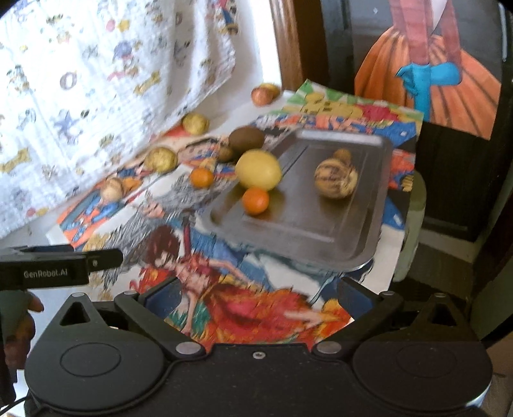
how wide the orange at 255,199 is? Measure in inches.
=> ~1.3 inches
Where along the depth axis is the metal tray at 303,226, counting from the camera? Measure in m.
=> ~0.269 meters
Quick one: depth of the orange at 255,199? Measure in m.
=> ~0.287 meters
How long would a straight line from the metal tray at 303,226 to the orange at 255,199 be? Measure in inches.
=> ~2.6 inches
